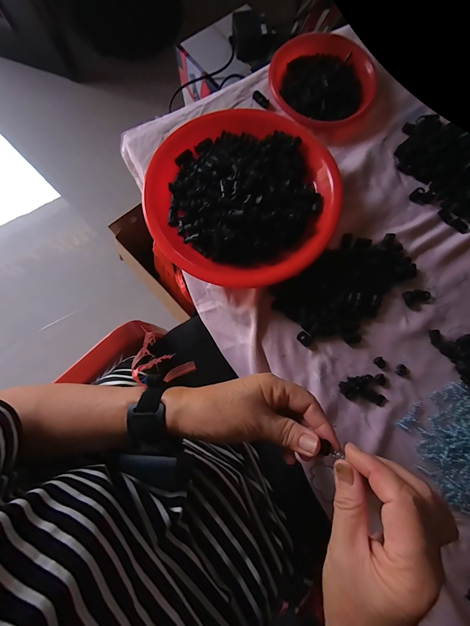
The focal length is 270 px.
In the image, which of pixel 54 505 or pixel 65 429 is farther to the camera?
pixel 65 429

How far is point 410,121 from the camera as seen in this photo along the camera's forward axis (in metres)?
0.425

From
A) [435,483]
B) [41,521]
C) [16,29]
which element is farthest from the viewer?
[16,29]

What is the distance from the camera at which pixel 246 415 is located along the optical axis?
0.786ft

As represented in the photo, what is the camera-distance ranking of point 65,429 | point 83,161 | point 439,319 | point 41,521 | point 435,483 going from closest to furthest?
1. point 41,521
2. point 65,429
3. point 435,483
4. point 439,319
5. point 83,161

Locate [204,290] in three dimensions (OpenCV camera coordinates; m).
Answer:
(-0.046, -0.034, 0.417)

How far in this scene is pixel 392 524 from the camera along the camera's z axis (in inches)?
7.06

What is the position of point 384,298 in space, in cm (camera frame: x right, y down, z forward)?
(20.6, -2.0, 37.9)

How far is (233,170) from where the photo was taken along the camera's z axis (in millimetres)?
372

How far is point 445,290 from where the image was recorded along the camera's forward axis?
38.4cm

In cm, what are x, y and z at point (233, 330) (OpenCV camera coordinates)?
(-0.2, 2.5, 40.2)

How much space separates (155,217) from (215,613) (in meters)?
0.434

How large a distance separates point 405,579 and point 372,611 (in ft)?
0.100

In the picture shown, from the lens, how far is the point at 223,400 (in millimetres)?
248

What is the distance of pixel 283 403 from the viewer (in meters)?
0.253

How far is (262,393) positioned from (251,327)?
12.9 cm

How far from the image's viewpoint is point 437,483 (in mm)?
337

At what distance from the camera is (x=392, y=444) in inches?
13.73

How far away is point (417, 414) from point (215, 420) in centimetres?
28.0

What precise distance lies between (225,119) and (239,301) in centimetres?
25.9

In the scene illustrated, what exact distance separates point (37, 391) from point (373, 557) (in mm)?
319

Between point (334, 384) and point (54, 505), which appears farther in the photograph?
point (334, 384)
